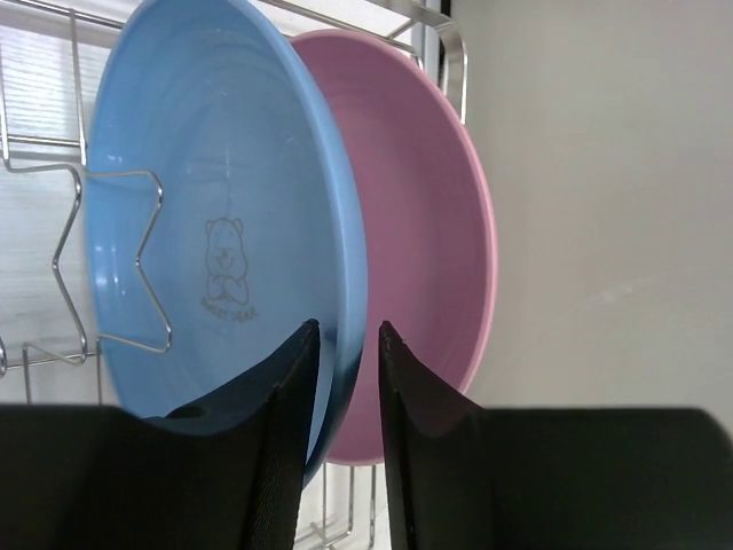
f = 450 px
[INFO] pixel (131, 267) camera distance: 23 cm
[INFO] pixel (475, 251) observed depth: 16 cm
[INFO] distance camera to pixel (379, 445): 20 cm
